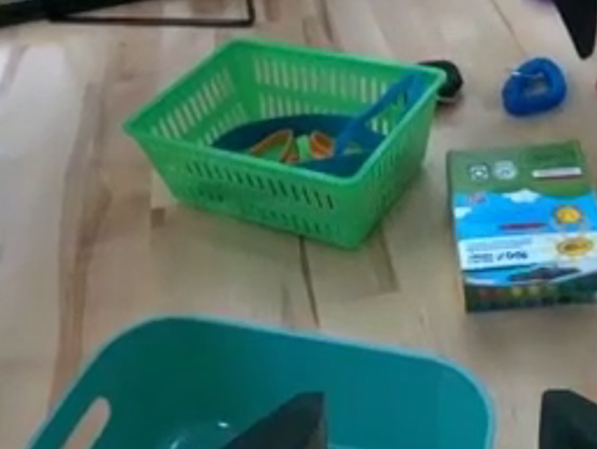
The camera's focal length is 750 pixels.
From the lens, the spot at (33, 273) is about 17 inches away.
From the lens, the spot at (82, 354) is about 15 inches away.
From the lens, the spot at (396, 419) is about 11 inches away.
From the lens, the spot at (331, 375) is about 11 inches away.
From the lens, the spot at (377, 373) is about 11 inches away.
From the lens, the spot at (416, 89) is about 17 inches away.
